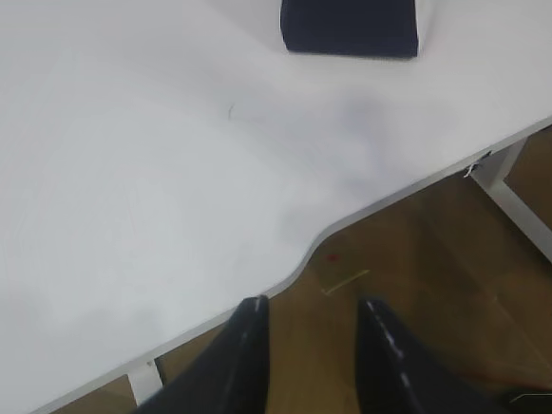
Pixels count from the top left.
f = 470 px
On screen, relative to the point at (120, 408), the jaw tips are higher.
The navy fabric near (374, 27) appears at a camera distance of 46.5 cm.
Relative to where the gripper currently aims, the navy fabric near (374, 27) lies 6.5 cm right and 7.4 cm up.
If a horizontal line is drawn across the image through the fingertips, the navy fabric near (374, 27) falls above it.
